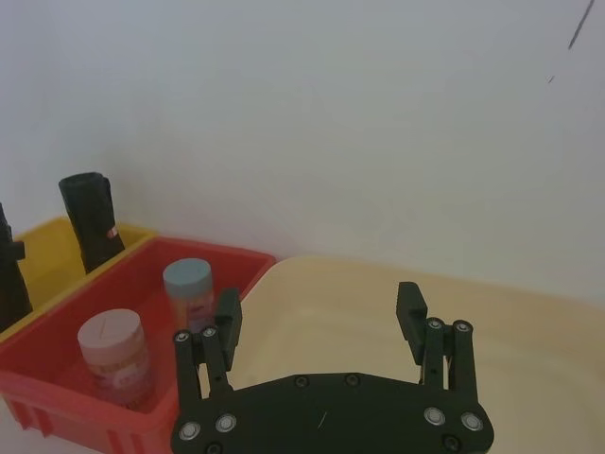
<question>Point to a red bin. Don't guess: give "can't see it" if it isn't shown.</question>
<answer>x=240, y=258</answer>
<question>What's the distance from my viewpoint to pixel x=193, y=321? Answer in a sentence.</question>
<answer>Its depth is about 393 millimeters.</answer>
